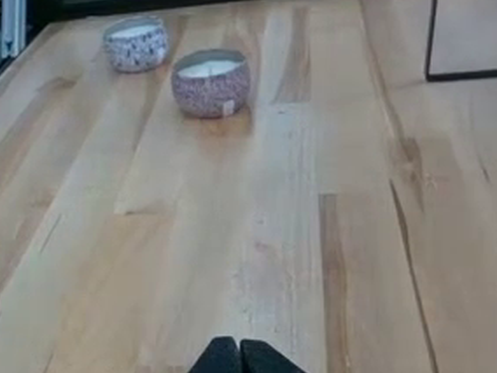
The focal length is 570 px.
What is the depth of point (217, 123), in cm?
44.3
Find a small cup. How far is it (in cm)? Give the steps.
Pixel: (137, 41)
Endpoints: (107, 52), (169, 37)
Size in pixels = √((169 − 107)² + (52 − 37)²) = 64 px
Real size ≈ 6.0 cm
Distance = focal length × real size ÷ size in pixels = 570 × 6.0 ÷ 64 = 53.4 cm
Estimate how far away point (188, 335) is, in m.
0.280
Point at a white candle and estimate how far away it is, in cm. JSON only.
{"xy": [210, 67], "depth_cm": 44.4}
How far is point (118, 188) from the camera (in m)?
0.393
